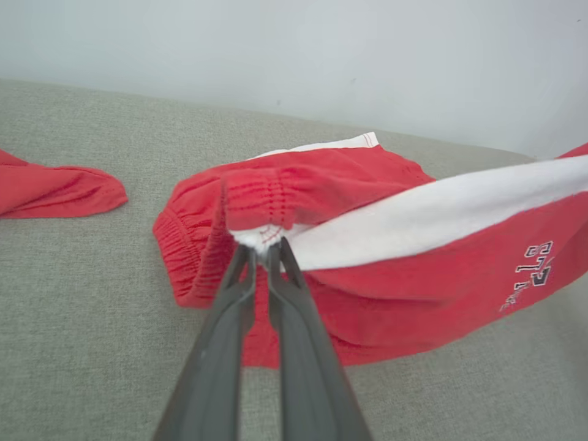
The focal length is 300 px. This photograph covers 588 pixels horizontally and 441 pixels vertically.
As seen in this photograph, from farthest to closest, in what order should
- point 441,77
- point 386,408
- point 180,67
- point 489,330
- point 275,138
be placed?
1. point 441,77
2. point 180,67
3. point 275,138
4. point 489,330
5. point 386,408

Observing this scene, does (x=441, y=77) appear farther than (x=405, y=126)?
No

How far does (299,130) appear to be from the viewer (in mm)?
345

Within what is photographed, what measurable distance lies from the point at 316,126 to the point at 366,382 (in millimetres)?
278

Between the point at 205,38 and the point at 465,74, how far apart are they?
17.79 inches

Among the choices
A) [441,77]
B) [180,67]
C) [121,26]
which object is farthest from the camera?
[441,77]

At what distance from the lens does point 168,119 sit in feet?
0.91

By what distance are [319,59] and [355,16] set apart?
0.238 ft

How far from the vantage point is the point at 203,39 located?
0.39 metres

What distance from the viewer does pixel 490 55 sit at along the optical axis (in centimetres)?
53.0

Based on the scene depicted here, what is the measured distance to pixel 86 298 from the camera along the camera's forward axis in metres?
0.16

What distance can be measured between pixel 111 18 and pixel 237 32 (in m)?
0.16

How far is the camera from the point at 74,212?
179 millimetres

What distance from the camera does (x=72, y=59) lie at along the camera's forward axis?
36.0 centimetres

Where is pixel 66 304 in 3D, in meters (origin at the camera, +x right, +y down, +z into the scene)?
(-0.125, 0.047, 0.151)

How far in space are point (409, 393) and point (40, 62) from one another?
54.8 centimetres

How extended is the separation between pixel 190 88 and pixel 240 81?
0.254ft

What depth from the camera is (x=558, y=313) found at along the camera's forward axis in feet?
1.01

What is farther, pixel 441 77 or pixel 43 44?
pixel 441 77

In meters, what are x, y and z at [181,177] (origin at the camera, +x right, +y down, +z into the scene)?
(-0.090, -0.034, 0.230)

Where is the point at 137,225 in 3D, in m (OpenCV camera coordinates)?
(-0.106, 0.004, 0.192)

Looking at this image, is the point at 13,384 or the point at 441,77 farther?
the point at 441,77

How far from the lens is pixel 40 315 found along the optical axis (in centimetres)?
14.4
